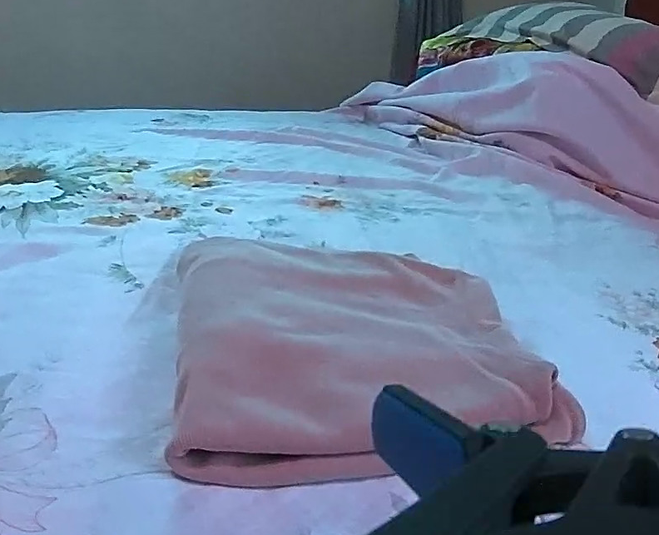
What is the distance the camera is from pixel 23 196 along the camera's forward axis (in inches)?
26.61

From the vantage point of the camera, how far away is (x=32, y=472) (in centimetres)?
28.8

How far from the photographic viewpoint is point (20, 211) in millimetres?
633

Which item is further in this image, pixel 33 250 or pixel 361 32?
pixel 361 32

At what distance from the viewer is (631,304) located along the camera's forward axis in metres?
0.559

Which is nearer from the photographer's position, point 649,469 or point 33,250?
point 649,469

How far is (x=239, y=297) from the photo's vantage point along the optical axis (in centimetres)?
42.3

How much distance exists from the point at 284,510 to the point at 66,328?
23.0cm

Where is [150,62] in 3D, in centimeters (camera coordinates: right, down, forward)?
(-53.9, -64.0, 179.9)

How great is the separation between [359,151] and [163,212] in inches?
16.37

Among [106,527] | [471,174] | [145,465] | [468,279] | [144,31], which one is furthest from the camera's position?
[144,31]

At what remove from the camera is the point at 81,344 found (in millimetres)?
407

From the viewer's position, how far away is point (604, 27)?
1006mm

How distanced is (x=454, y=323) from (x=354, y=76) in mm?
1646

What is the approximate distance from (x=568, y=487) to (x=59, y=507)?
259 millimetres

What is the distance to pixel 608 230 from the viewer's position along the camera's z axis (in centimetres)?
76.1

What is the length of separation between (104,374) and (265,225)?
31.2cm

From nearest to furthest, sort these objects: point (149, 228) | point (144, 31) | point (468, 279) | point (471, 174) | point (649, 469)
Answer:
point (649, 469)
point (468, 279)
point (149, 228)
point (471, 174)
point (144, 31)

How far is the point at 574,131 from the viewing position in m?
0.901

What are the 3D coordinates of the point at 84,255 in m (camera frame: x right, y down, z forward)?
(-0.227, -0.010, 0.546)

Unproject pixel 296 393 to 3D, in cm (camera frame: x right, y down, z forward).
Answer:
(-1.7, 7.0, 34.4)

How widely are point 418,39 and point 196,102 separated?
737 millimetres

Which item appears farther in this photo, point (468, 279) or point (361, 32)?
point (361, 32)
